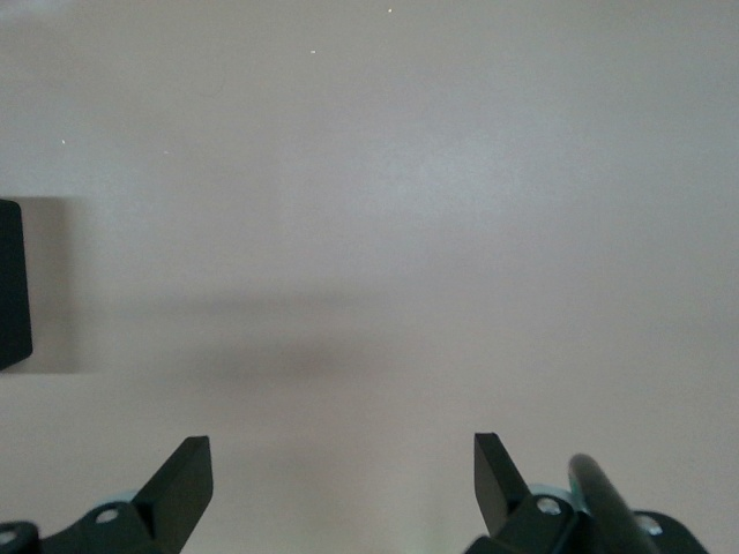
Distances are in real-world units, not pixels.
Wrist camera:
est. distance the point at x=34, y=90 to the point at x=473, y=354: 27.9 inches
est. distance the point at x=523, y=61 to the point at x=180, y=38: 18.1 inches
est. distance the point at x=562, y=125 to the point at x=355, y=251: 13.0 inches
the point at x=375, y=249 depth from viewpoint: 24.6 inches
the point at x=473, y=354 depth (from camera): 25.2 inches
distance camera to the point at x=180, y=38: 23.3 inches
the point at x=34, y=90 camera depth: 23.7 inches
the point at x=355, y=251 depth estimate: 24.6 inches
